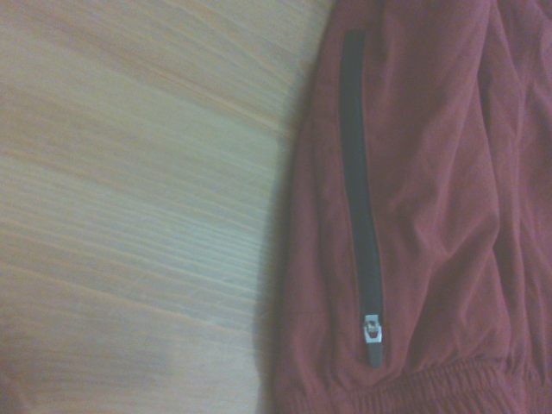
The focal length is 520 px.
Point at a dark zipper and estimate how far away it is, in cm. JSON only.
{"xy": [351, 124], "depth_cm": 23.5}
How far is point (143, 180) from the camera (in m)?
0.20
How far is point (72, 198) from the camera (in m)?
0.19
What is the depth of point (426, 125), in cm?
23.5
